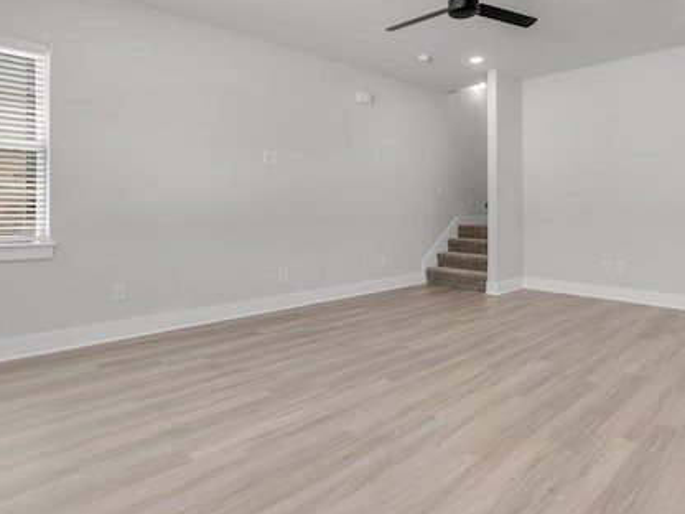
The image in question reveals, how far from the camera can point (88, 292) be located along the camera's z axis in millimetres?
3793

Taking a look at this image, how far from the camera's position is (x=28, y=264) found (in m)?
3.52

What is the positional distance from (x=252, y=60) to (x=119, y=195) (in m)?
1.89

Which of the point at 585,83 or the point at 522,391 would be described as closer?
the point at 522,391

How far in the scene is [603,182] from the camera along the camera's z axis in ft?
17.4

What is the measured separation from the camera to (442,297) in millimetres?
5570

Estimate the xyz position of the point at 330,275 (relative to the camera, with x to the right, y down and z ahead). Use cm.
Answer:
(-13, 21, 548)

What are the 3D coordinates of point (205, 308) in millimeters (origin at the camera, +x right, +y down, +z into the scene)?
(-1294, 482, 4454)

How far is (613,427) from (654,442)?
183 mm

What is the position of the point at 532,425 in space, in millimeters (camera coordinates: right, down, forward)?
(954, 837, 2260)

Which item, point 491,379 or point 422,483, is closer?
point 422,483

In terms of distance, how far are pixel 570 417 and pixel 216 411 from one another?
1868mm

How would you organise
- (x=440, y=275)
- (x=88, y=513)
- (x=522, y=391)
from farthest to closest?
(x=440, y=275) → (x=522, y=391) → (x=88, y=513)

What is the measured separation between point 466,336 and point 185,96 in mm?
3297

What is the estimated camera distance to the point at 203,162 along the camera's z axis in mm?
4346

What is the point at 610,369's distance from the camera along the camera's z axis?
3.00 m

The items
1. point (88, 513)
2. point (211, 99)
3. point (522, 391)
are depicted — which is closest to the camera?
point (88, 513)

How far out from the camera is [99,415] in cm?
252

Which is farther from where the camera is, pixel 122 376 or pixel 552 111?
pixel 552 111

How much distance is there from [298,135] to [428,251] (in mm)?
2738

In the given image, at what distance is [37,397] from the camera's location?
9.11 ft

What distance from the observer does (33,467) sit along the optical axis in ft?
6.70

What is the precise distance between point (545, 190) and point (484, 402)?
4.16m
